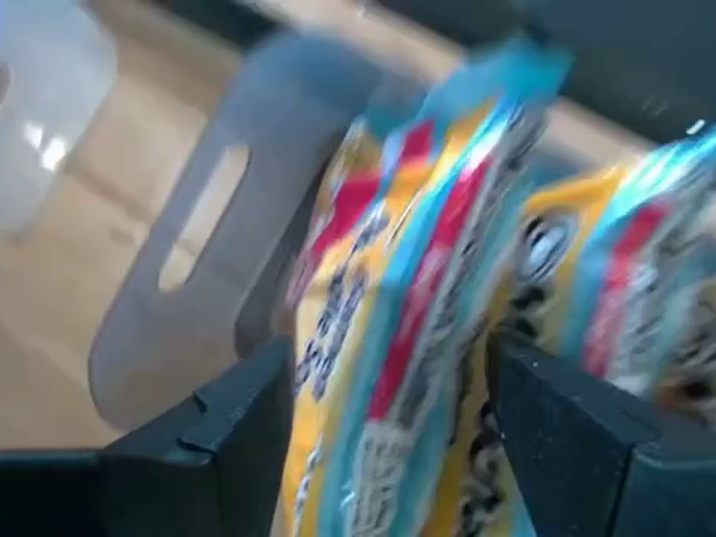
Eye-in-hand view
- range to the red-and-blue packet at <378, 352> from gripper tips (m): 0.005
